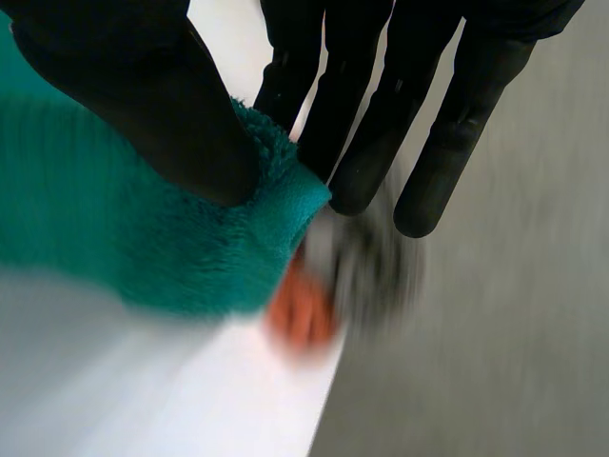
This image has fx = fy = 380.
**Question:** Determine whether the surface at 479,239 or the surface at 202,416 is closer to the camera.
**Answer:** The surface at 202,416, it seems.

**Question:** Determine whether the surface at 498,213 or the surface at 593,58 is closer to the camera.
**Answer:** The surface at 593,58, it seems.

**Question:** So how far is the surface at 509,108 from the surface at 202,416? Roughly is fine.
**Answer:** My estimate is 59 centimeters.

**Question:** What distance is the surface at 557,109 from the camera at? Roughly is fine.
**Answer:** Close to 55 centimeters.

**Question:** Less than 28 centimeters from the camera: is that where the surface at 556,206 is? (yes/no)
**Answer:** no

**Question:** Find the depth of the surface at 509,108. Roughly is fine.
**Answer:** It's about 57 centimeters away.

